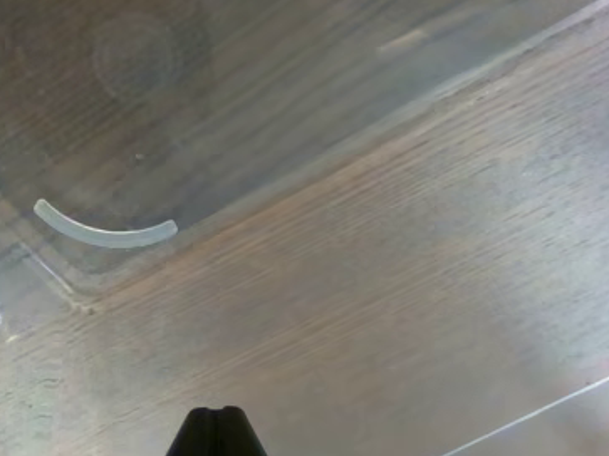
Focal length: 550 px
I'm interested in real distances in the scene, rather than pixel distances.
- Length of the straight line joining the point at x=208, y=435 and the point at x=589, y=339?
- 0.203 m
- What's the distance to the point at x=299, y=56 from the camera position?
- 0.141 m
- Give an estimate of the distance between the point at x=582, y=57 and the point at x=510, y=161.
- 0.033 m
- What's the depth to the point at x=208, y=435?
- 0.078 m
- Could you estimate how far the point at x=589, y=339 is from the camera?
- 0.235 m
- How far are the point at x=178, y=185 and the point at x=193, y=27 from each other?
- 0.042 m
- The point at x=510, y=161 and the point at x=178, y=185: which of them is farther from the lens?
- The point at x=510, y=161
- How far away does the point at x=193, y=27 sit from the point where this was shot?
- 0.129 m
